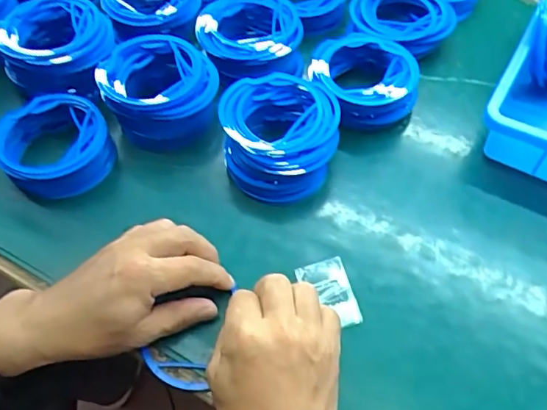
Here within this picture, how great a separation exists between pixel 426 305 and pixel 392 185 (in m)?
0.123

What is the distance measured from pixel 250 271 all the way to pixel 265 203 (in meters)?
0.068

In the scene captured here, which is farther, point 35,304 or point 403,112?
point 403,112

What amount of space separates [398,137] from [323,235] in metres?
0.149

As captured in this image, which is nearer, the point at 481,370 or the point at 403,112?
the point at 481,370

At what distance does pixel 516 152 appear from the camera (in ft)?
1.536

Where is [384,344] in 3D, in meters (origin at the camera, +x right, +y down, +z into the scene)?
(0.086, 0.107, 0.397)

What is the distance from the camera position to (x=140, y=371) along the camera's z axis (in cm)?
106.3

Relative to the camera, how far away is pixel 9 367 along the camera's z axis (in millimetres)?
368

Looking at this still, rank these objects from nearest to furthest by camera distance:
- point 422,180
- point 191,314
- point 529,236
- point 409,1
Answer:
point 191,314
point 529,236
point 422,180
point 409,1

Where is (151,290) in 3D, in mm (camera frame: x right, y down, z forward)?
(-86, 61, 377)

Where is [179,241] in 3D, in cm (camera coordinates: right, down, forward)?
(-7.2, 2.8, 40.2)

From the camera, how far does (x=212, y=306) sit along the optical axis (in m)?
0.415

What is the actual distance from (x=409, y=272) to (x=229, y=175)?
0.604ft

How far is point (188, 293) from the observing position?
16.16 inches

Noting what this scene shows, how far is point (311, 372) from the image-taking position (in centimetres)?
34.4

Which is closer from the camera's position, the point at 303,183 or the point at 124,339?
the point at 124,339

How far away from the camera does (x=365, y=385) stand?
38.1 centimetres

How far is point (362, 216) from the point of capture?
0.457 m

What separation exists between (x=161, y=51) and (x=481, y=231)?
0.356 metres

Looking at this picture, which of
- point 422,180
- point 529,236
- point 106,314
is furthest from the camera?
point 422,180

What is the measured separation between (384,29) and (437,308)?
0.988 feet

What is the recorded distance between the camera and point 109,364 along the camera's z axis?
3.501 feet
